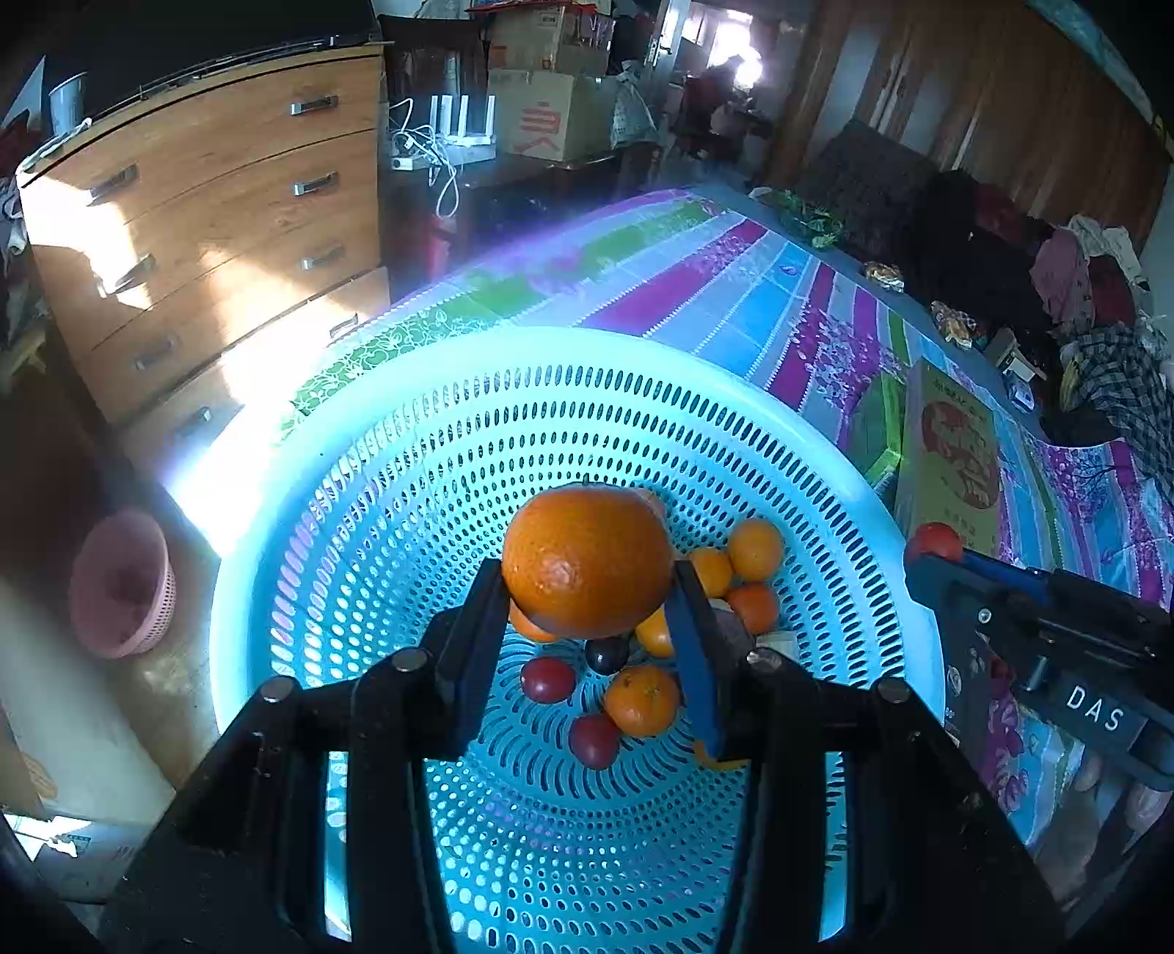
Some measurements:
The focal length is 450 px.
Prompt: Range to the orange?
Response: About 9.6 cm

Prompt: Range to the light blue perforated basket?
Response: About 27.0 cm

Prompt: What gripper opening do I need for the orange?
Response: About 4.1 cm

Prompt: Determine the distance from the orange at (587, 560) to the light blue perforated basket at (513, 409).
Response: About 18.7 cm

